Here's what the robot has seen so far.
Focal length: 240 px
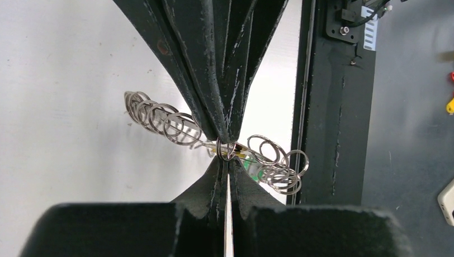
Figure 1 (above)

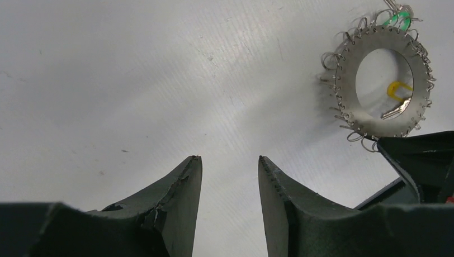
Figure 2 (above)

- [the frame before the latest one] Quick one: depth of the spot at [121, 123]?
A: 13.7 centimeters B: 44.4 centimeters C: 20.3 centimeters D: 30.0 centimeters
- D
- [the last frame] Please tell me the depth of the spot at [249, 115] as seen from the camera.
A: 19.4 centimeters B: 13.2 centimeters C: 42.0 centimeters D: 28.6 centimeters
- D
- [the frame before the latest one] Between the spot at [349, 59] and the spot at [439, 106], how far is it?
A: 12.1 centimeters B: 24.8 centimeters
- B
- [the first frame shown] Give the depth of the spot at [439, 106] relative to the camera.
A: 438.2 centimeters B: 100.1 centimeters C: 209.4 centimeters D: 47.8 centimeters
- D
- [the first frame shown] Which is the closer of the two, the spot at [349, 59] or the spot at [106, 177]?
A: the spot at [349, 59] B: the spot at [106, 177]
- B
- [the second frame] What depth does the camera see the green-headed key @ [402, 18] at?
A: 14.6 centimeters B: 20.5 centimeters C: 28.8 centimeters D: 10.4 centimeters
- C
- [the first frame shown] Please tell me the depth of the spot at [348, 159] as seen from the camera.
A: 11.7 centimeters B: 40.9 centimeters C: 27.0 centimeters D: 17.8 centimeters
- B
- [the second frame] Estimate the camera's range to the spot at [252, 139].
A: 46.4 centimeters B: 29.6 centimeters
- B
